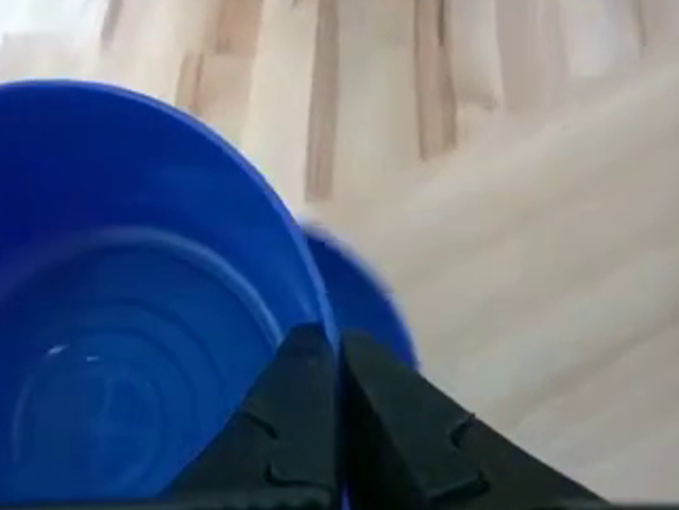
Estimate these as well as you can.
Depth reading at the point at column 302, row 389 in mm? 81
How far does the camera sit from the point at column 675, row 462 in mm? 226
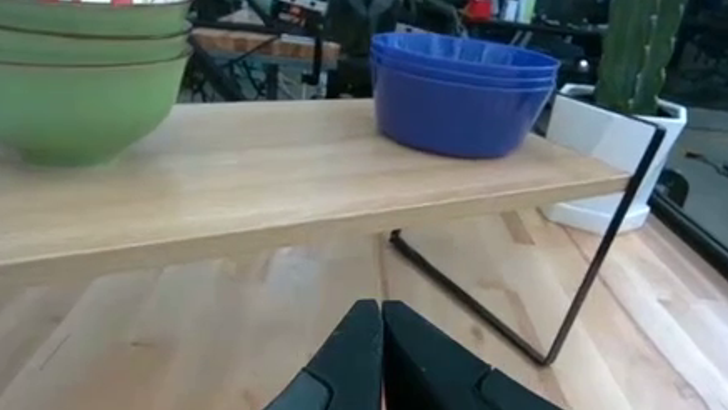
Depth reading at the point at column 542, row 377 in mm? 375
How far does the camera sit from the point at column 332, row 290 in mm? 445
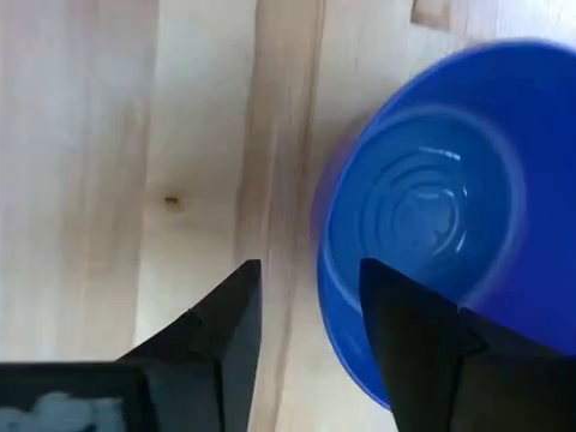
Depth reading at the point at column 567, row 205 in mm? 143
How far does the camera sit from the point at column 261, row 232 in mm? 140
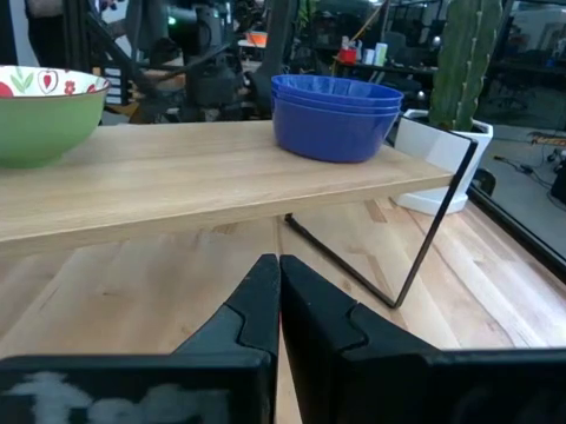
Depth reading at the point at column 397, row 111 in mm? 320
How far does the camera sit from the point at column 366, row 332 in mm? 65
